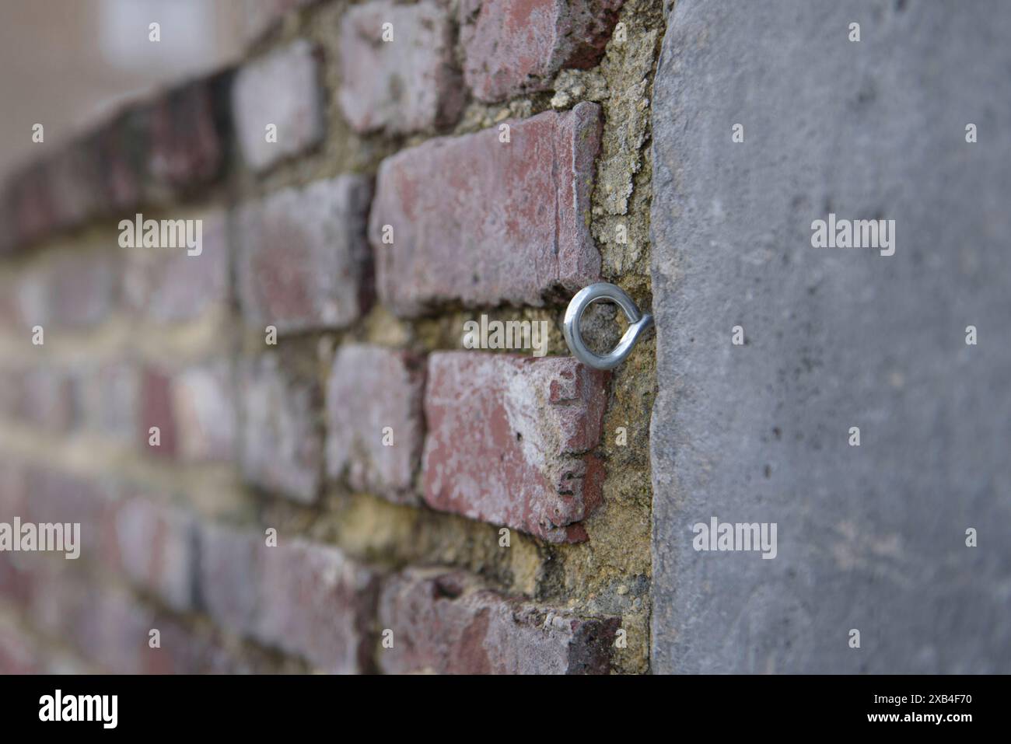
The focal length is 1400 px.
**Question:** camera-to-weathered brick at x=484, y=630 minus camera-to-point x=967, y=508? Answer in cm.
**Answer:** 14.3

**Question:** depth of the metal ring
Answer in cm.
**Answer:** 58.6

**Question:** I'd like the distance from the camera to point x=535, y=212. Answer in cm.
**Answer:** 60.8

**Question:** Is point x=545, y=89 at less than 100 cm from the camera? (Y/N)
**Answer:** Y

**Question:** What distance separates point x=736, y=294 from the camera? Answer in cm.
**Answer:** 53.8

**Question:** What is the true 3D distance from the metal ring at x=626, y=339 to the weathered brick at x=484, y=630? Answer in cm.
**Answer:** 15.0

